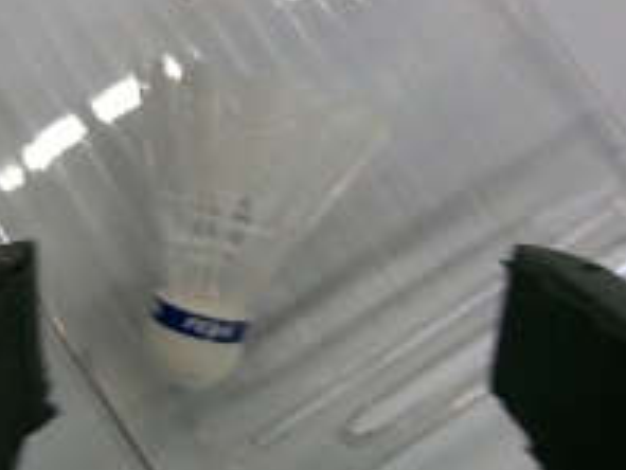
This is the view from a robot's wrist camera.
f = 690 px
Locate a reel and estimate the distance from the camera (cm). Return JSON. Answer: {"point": null, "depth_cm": null}
How far off is the shuttlecock at (224, 227) from whoever took this picture in cm? Return JSON. Answer: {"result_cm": 17.8}
